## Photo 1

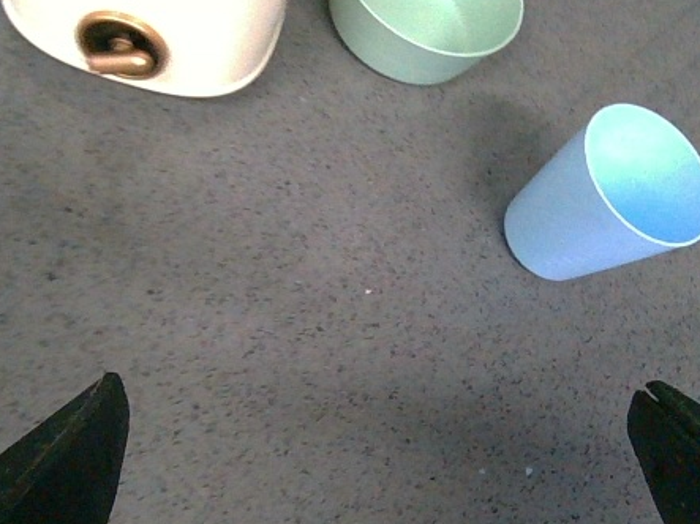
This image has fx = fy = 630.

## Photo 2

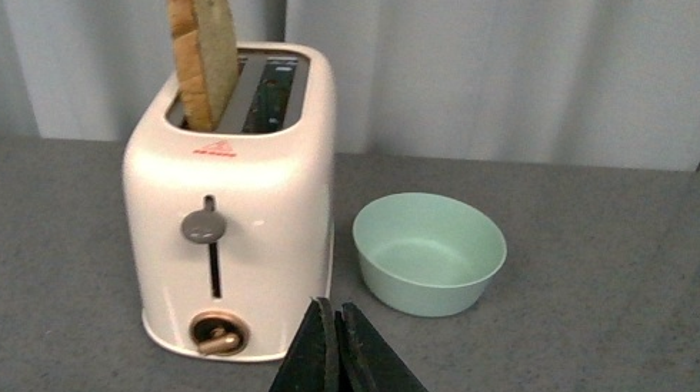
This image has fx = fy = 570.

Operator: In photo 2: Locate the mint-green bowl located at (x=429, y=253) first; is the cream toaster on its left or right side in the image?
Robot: left
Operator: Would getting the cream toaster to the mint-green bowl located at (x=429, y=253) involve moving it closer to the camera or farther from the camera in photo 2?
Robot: farther
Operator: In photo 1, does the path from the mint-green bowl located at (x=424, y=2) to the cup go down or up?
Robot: down
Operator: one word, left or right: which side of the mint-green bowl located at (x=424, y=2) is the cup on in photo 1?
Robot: right
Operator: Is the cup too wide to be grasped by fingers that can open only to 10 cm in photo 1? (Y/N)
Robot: N
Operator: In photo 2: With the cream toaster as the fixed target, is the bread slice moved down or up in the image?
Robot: down
